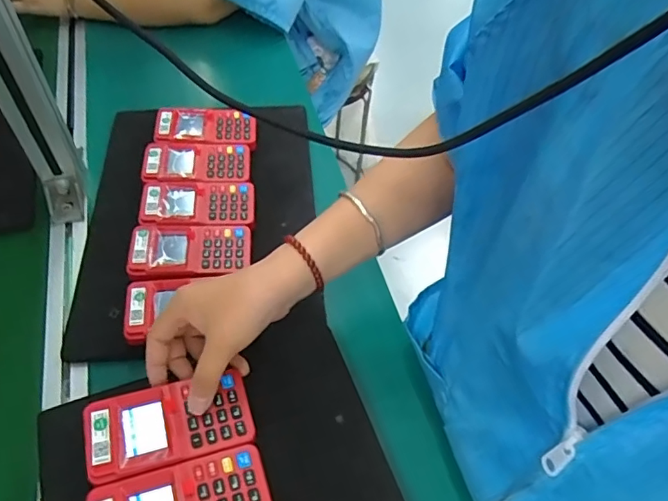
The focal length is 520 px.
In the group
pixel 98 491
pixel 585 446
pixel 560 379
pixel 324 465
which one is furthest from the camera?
pixel 324 465

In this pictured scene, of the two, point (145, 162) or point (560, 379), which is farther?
point (145, 162)

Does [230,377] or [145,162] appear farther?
[145,162]

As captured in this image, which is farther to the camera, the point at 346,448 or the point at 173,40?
the point at 173,40

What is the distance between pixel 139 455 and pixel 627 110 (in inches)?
14.25

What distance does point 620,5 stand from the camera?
22.0 cm

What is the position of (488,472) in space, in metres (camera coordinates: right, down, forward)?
(0.105, 0.153, 0.363)

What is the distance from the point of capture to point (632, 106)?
0.210 m

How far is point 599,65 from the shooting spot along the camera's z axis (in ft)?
0.693

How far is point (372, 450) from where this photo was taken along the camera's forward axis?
0.410 metres

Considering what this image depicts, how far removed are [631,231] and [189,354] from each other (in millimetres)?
345

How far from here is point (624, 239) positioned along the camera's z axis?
0.723 ft

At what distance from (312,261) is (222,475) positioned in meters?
0.169

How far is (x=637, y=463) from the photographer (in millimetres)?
240

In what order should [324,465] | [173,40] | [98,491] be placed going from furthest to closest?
[173,40] → [324,465] → [98,491]

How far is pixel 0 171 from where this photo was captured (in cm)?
60.8

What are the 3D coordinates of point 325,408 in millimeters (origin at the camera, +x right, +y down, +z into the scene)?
(-8, 130, 423)

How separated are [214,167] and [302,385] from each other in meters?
0.278

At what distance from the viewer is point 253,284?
38.9 cm

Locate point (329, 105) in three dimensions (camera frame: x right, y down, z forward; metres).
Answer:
(-0.011, -0.287, 1.022)

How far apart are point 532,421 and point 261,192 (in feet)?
1.206

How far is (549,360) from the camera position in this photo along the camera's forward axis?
0.244 meters

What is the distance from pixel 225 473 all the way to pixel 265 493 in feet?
0.107
